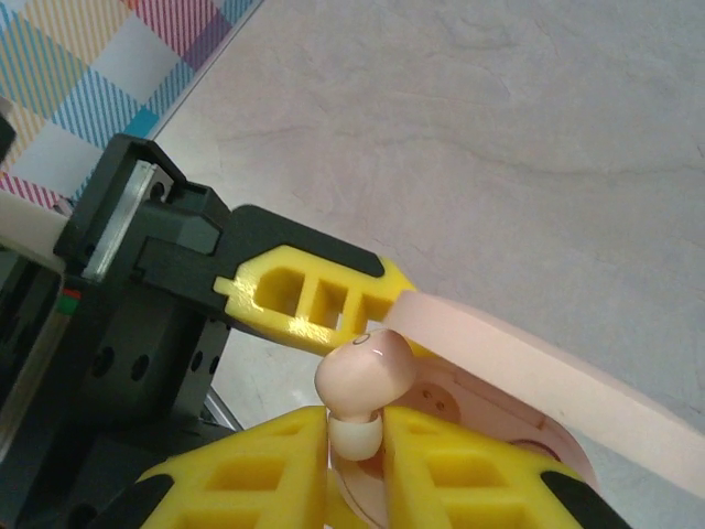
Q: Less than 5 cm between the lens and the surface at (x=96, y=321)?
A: no
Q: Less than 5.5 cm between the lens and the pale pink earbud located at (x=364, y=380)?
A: no
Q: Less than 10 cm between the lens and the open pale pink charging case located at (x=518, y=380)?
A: yes
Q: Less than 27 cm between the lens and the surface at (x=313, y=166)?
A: no
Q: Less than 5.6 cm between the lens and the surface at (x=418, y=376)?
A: no
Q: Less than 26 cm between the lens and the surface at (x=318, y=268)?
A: yes
